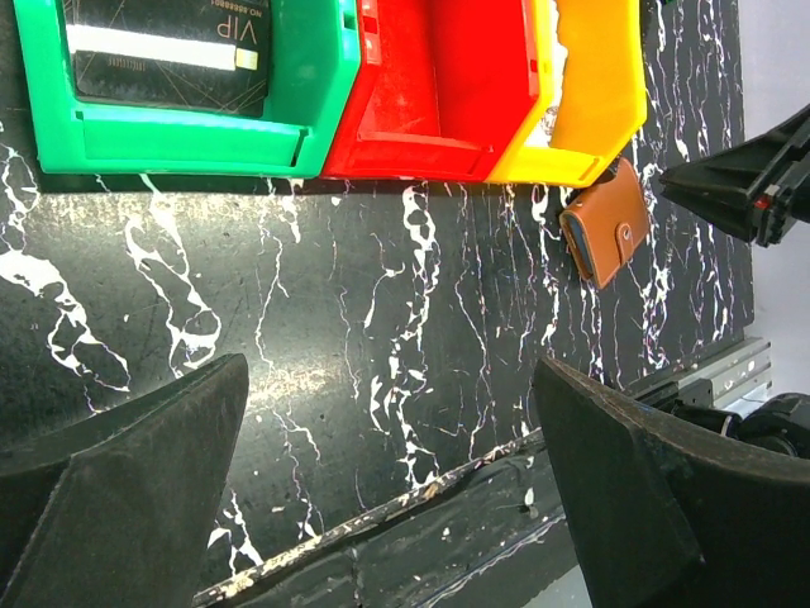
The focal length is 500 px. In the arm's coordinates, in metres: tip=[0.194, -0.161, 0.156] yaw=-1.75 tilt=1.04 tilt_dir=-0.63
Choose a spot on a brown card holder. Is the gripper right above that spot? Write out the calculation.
Brown card holder: pixel (605, 224)
Going straight down, the gripper lands at: (230, 344)
Error right in the picture: about 0.316 m
Error up in the picture: about 0.098 m
Picture right, in the arm's axes = (cos(yaw), sin(yaw)) = (cos(-1.75), sin(-1.75)) = (-0.178, -0.984)
Picture up, in the arm's axes = (-sin(yaw), cos(yaw)) = (0.984, -0.178)
Move = error right * picture right + error up * picture up = 0.316 * (-0.178, -0.984) + 0.098 * (0.984, -0.178) = (0.040, -0.328) m
New position = tip + move = (0.194, -0.161) + (0.040, -0.328) = (0.234, -0.489) m
Length of the move = sqrt(0.040^2 + (-0.328)^2) = 0.330 m
Lined up (within 0.02 m)? 0.330 >= 0.02, so no
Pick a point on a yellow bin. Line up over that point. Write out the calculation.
Yellow bin: pixel (603, 107)
Going straight down, the gripper lands at: (230, 344)
Error right in the picture: about 0.253 m
Error up in the picture: about 0.174 m
Picture right, in the arm's axes = (cos(yaw), sin(yaw)) = (cos(-1.75), sin(-1.75)) = (-0.178, -0.984)
Picture up, in the arm's axes = (-sin(yaw), cos(yaw)) = (0.984, -0.178)
Move = error right * picture right + error up * picture up = 0.253 * (-0.178, -0.984) + 0.174 * (0.984, -0.178) = (0.126, -0.280) m
New position = tip + move = (0.194, -0.161) + (0.126, -0.280) = (0.320, -0.441) m
Length of the move = sqrt(0.126^2 + (-0.280)^2) = 0.307 m
Lined up to begin with (within 0.02 m)? 0.307 >= 0.02, so no
